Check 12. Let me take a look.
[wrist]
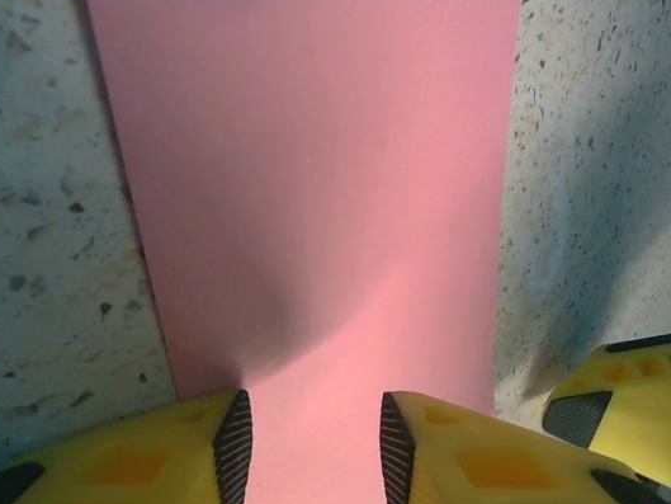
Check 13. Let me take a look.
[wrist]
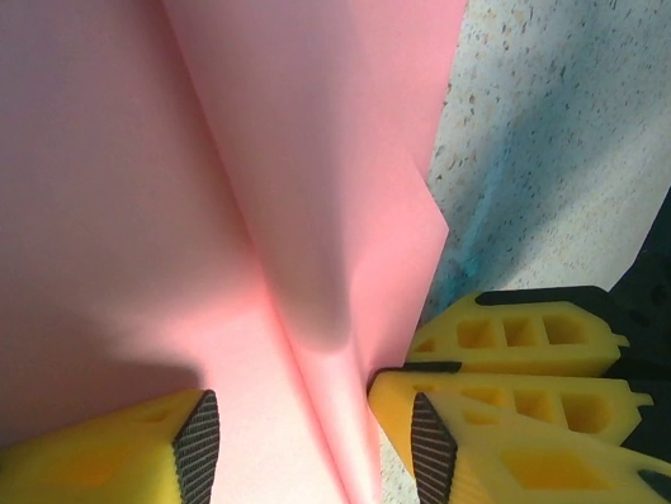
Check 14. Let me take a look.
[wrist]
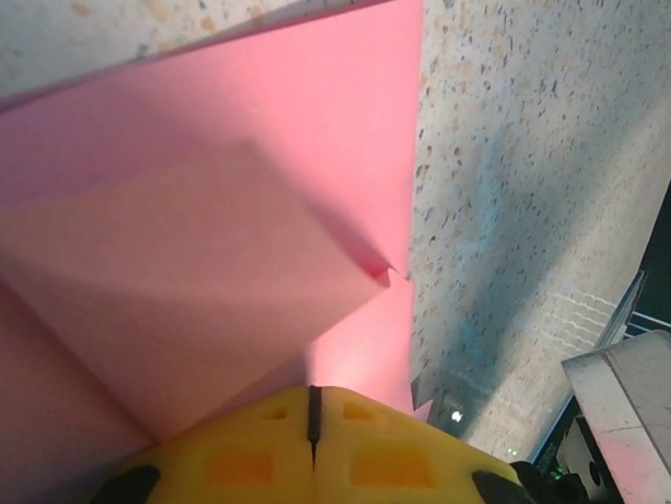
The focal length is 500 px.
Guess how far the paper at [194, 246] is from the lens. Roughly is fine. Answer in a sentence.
Relative to the camera, the paper at [194, 246] sits at a depth of 0.06m.
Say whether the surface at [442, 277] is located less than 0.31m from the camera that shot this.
yes
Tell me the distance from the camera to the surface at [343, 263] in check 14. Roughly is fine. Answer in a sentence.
The depth at the surface at [343, 263] in check 14 is 0.09m.
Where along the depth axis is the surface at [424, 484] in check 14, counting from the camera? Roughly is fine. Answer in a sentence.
The camera sees the surface at [424, 484] in check 14 at a depth of 0.06m.
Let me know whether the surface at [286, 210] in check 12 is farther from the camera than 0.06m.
yes
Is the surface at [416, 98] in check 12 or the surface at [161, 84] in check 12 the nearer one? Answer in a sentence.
Comparing how far the surface at [416, 98] in check 12 and the surface at [161, 84] in check 12 are from the camera, the nearer is the surface at [161, 84] in check 12.
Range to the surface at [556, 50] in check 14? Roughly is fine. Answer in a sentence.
The distance between the camera and the surface at [556, 50] in check 14 comes out to 0.14m.
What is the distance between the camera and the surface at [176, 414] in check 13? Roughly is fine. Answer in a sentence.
The surface at [176, 414] in check 13 appears at a camera distance of 0.08m.
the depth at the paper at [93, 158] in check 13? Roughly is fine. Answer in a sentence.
The paper at [93, 158] in check 13 lies at roughly 0.06m from the camera.
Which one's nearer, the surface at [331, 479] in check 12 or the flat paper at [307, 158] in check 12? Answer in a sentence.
Depth-wise, of the surface at [331, 479] in check 12 and the flat paper at [307, 158] in check 12, the nearer is the flat paper at [307, 158] in check 12.
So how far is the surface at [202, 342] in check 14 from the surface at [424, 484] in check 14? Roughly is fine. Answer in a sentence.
The actual distance between the surface at [202, 342] in check 14 and the surface at [424, 484] in check 14 is close to 0.03m.
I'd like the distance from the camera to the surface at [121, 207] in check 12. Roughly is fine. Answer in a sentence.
The z-distance from the camera to the surface at [121, 207] in check 12 is 0.07m.
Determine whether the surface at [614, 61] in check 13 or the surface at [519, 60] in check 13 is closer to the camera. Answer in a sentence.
Of the surface at [614, 61] in check 13 and the surface at [519, 60] in check 13, nearest the camera position is the surface at [519, 60] in check 13.
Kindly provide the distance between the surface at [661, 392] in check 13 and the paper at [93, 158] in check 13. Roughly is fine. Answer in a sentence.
The surface at [661, 392] in check 13 and the paper at [93, 158] in check 13 sit about 0.13m from each other.
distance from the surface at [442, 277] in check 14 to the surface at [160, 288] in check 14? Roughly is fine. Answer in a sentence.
A straight line from the surface at [442, 277] in check 14 to the surface at [160, 288] in check 14 would be 0.08m long.
